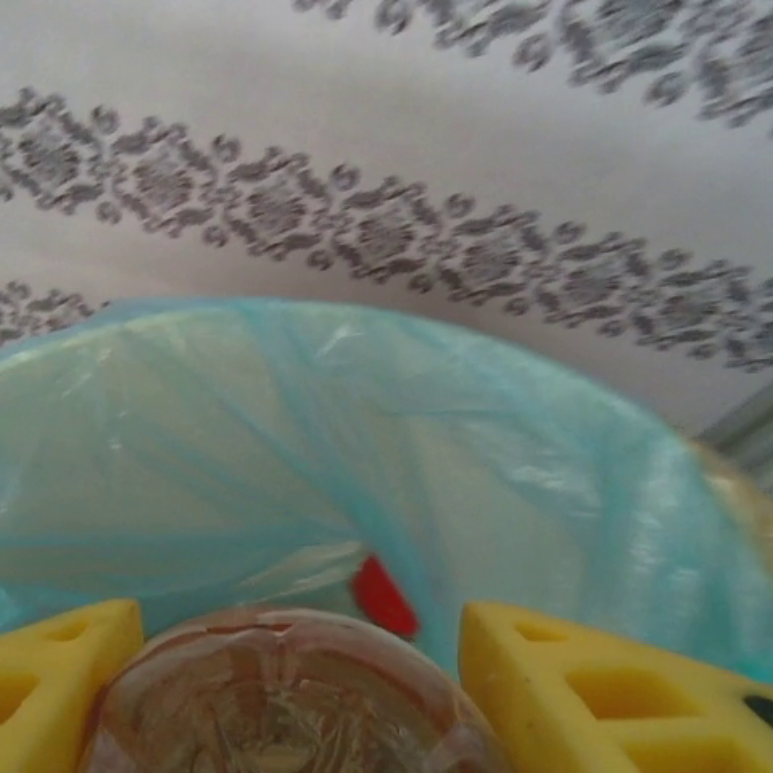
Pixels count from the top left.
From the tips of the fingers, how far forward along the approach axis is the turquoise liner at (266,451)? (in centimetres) 8.3 centimetres
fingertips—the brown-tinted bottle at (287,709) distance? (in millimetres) 17 millimetres
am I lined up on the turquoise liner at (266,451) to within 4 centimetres yes
